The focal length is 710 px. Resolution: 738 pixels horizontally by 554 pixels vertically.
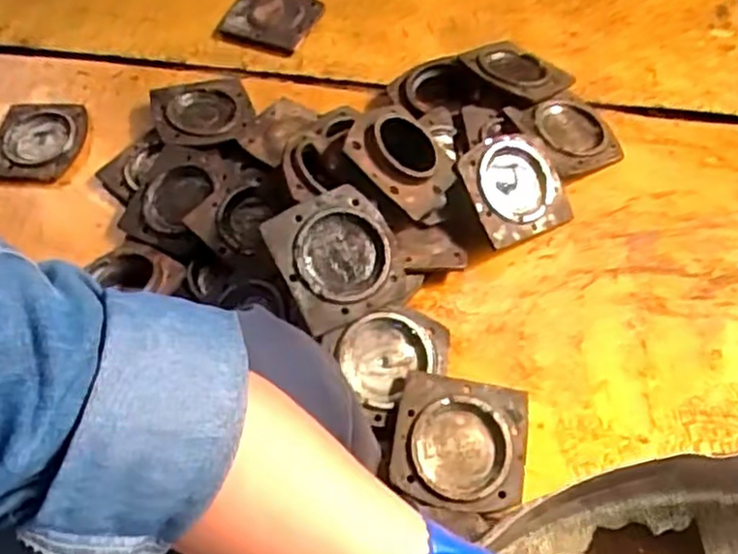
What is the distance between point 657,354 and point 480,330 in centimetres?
24.2

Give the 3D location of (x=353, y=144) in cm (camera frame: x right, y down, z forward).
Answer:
(-2.2, -19.4, 104.4)

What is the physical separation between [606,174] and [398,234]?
15.16 inches

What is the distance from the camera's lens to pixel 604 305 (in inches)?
40.75

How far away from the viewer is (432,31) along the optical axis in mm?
1701

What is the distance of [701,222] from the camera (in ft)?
3.66

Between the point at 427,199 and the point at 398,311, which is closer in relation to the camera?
the point at 398,311

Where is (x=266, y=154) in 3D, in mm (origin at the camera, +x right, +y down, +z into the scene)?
(-185, -222, 1289)

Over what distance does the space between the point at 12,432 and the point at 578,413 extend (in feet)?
2.64

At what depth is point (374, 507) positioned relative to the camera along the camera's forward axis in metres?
0.32

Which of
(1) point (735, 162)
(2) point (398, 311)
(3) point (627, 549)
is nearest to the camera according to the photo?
(3) point (627, 549)

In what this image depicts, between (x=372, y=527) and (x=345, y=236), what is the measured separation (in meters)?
0.68

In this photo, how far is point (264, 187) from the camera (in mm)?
1146

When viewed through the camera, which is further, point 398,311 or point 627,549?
point 398,311

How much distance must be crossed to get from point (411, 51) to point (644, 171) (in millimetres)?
721

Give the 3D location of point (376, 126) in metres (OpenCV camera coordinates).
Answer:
(0.011, -0.226, 1.068)

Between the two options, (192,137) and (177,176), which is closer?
(177,176)

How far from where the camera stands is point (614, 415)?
0.96m

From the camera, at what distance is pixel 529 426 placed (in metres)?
0.92

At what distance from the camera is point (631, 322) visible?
3.316ft

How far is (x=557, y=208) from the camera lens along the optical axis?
113.9 centimetres

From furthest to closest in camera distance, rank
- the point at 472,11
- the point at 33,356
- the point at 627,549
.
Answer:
the point at 472,11, the point at 627,549, the point at 33,356

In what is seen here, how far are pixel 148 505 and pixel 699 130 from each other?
1221 mm
